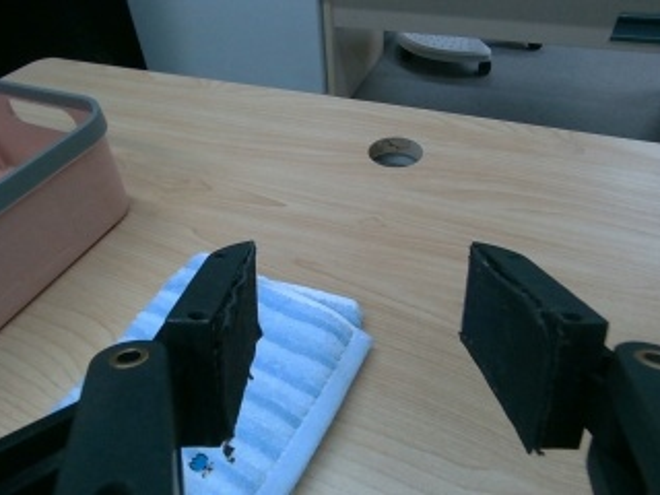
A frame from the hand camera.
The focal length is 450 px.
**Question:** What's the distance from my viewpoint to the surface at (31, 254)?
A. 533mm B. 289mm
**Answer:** B

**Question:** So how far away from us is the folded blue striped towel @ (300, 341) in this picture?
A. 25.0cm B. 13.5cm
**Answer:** A

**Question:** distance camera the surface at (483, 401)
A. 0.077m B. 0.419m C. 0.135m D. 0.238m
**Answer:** D

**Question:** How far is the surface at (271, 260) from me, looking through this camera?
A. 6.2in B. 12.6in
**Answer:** B

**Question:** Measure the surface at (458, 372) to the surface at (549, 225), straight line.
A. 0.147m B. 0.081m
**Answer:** A

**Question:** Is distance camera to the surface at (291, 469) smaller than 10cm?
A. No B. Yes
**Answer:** A

